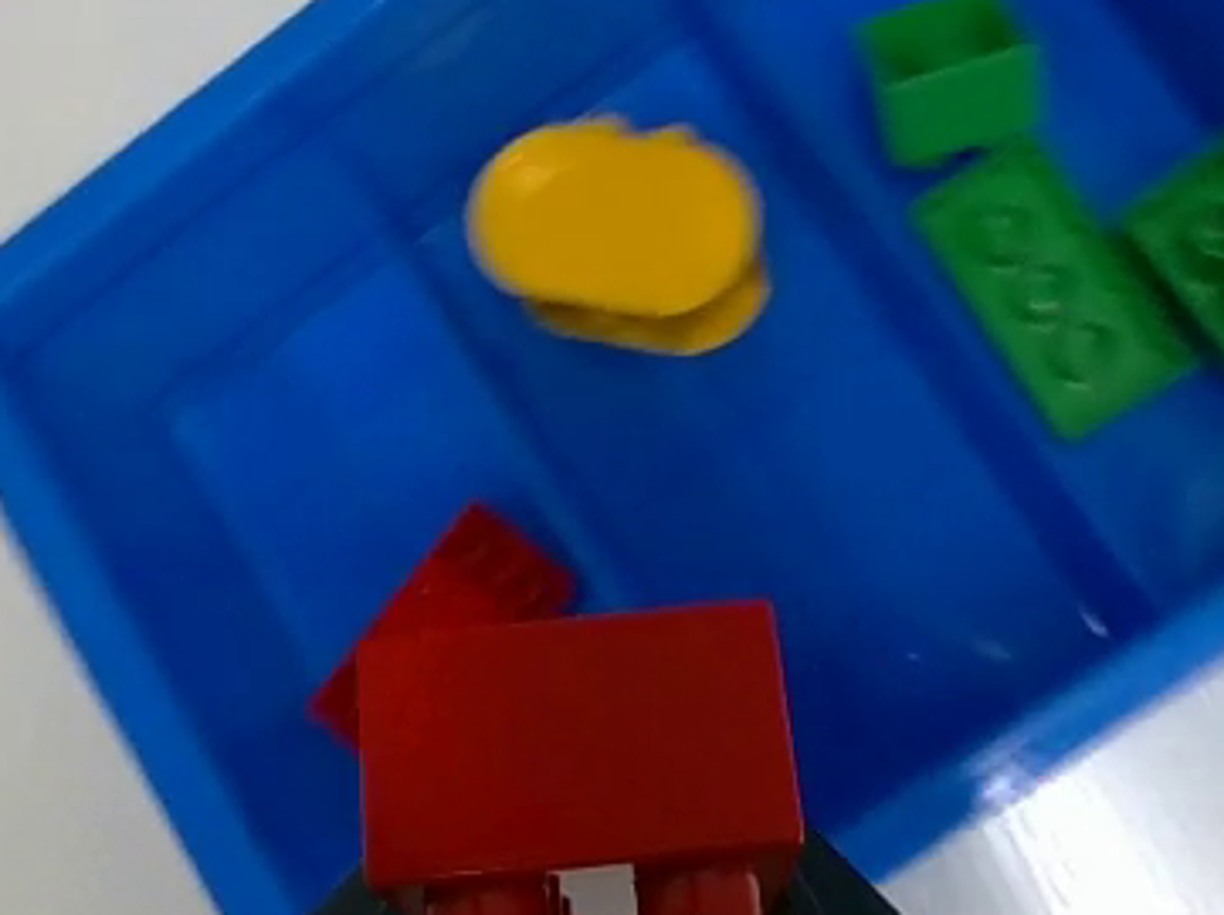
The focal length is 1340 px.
Prompt: Which way should the blue tray @ column 239, row 371 be pushed to move it toward the middle of the photo, right or left?
Response: right

Prompt: To centre the blue tray @ column 239, row 371 by trimming the frame, which side should I trim, left or right?
Response: right

Prompt: If the image were mistakenly rotated 180 degrees, which side of centre would the green brick @ column 954, row 66 land on, right or left?
Response: left

Prompt: To push the green brick @ column 954, row 66 toward the yellow lego @ column 622, row 232, should I put my hand on the right or left side of the green brick @ column 954, row 66, as seen from the camera?
Response: right

